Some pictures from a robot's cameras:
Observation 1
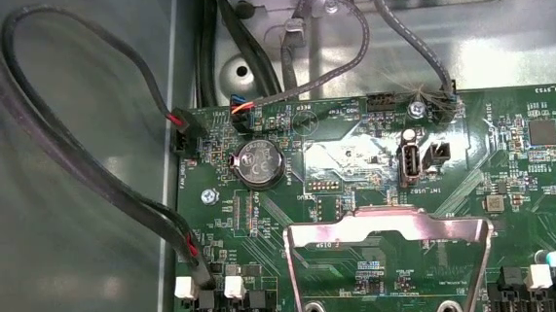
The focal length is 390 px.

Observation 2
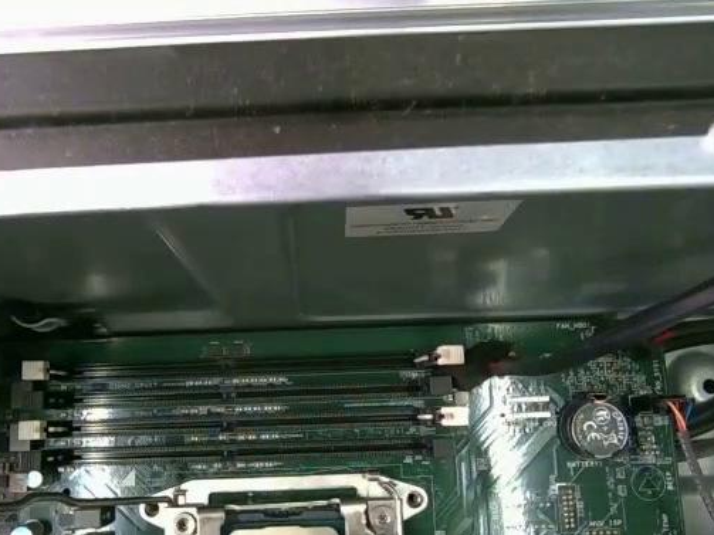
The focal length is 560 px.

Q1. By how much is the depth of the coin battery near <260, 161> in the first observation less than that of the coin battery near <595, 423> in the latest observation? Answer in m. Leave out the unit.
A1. 0.028

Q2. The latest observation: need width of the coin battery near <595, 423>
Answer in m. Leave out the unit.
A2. 0.024

